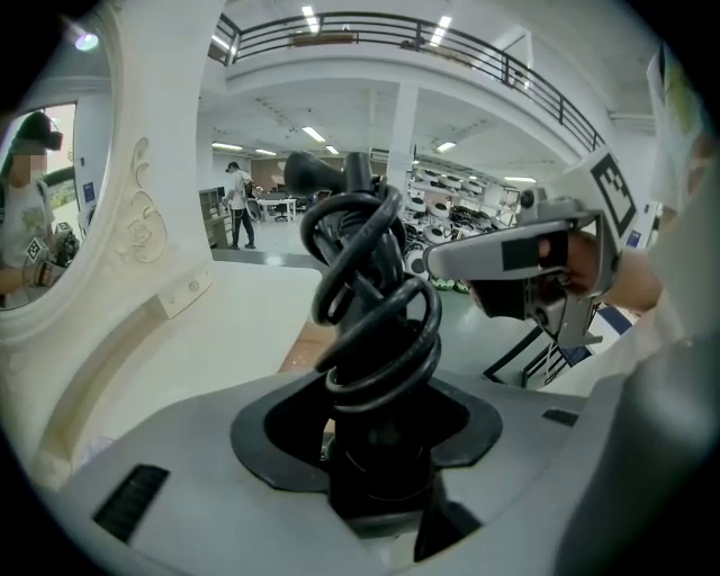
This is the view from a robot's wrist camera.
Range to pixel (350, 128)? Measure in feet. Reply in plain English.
Its depth is about 10.5 ft.

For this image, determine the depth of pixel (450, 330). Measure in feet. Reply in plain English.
4.9 ft.

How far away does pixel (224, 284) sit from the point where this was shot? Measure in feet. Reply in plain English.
That's 1.3 ft.

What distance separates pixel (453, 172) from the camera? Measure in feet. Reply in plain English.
Maybe 7.1 ft.

